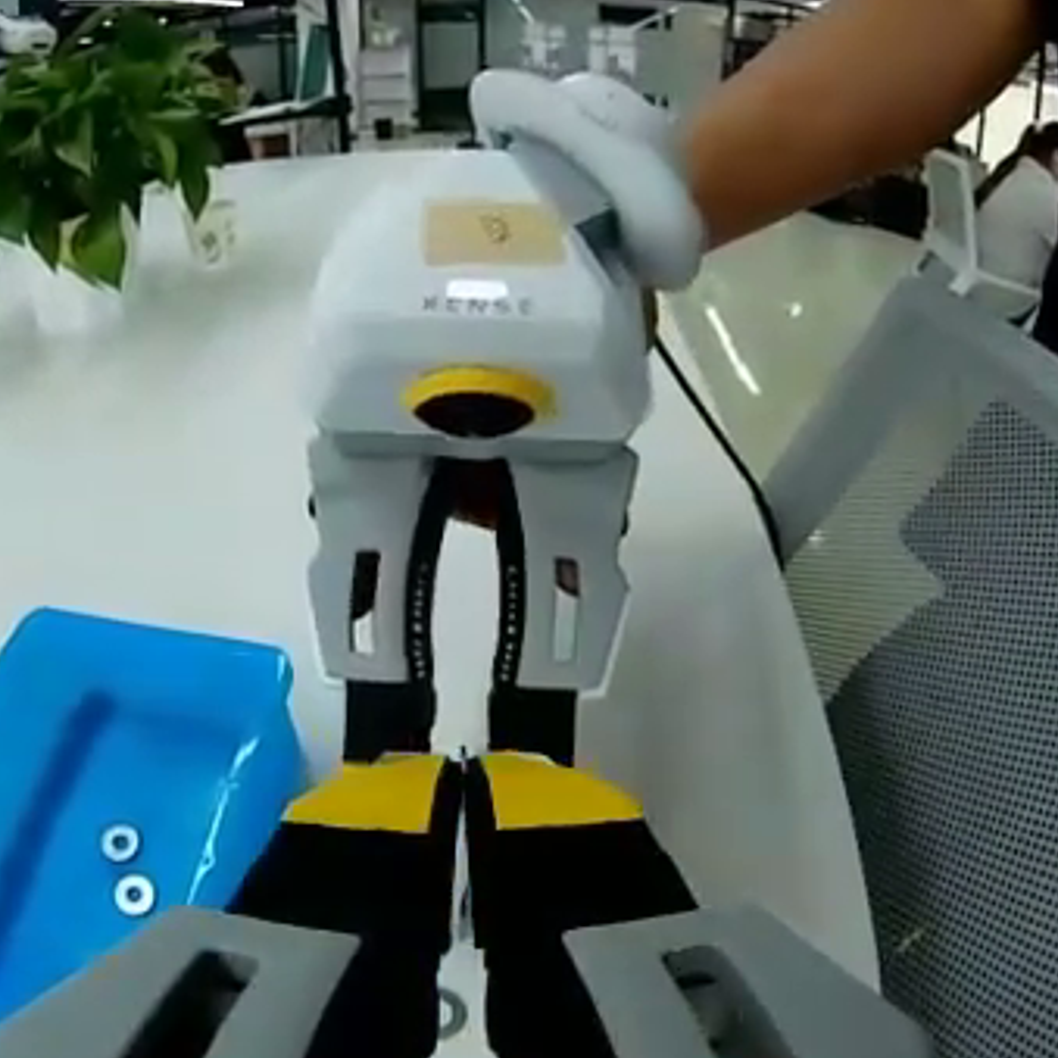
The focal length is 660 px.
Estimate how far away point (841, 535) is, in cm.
32.5
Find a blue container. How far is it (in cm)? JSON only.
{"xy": [101, 722], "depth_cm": 23.9}
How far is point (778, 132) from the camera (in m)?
0.206
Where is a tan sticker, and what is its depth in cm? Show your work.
Pixel: (466, 229)
Edge pixels: (426, 230), (563, 230)
Size in pixels = 563 - 426 = 137 px
Actual size ≈ 2.5 cm
Distance = focal length × actual size / size in pixels = 660 × 2.5 / 137 = 12.0 cm
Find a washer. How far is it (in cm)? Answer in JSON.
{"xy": [135, 891], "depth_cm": 17.5}
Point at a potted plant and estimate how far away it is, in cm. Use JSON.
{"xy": [92, 120], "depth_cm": 45.5}
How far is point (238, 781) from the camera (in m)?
0.175
